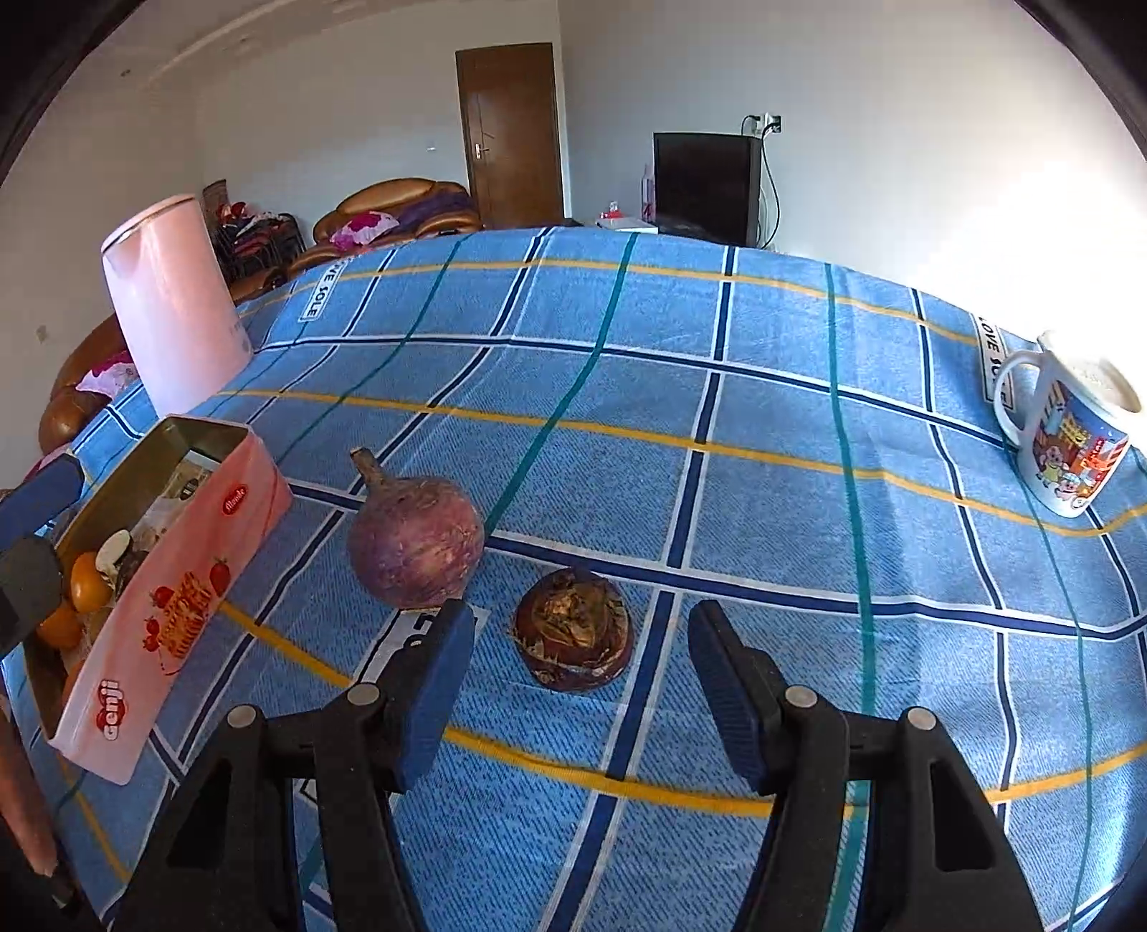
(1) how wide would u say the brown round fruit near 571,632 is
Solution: about 3.5 centimeters
